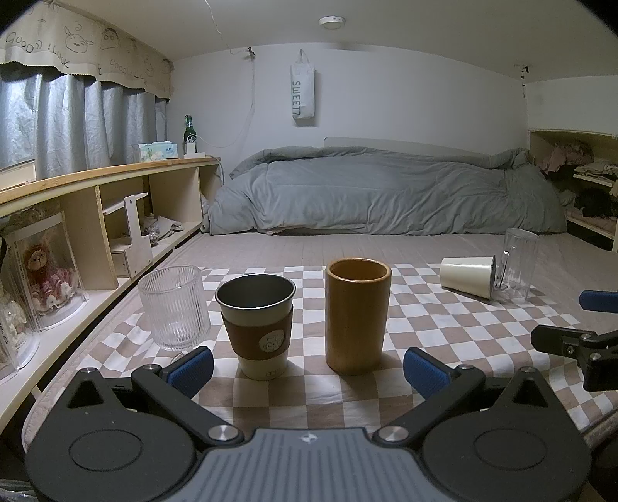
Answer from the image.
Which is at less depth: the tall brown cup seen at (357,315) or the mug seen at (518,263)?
The tall brown cup, by the look of it.
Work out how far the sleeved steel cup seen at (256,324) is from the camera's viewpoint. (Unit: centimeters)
Looks like 27.5 centimeters.
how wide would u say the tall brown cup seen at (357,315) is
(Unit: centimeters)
It's about 6.7 centimeters across.
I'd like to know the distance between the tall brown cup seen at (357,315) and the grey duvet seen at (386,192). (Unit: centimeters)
My estimate is 101.1 centimeters.
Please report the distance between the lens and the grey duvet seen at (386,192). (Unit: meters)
I'd say 1.169 meters.
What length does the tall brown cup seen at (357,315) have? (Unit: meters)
close to 0.135 meters
